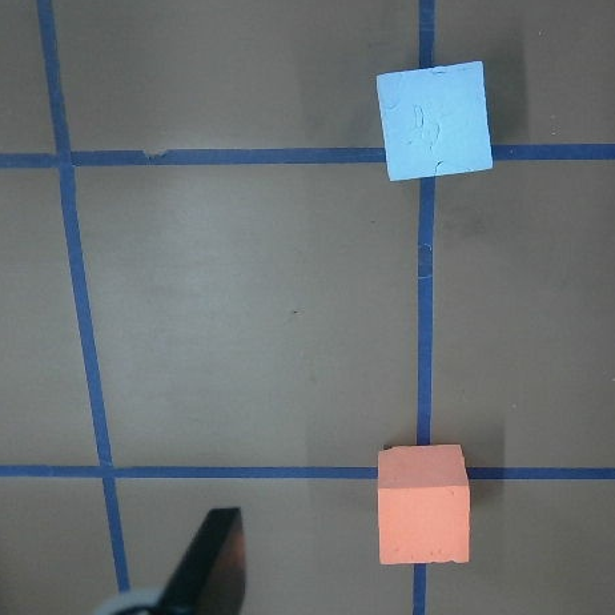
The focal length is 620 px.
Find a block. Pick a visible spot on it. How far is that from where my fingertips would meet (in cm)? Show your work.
Where the fingertips would meet: at (427, 518), depth ≈ 16.0 cm
Block: at (430, 108), depth ≈ 34.7 cm
Forward = object depth − fingertip depth = 34.7 − 16.0 = 18.7 cm
Right of the fingertips ≈ 1.5 cm
Down from the fingertips ≈ -16.2 cm
Total distance = √(forward² + right² + down²) = √(18.7² + 1.5² + (-16.2)²) = 24.8 cm
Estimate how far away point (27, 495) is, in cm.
48.8
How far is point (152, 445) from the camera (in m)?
0.473
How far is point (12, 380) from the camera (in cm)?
46.2
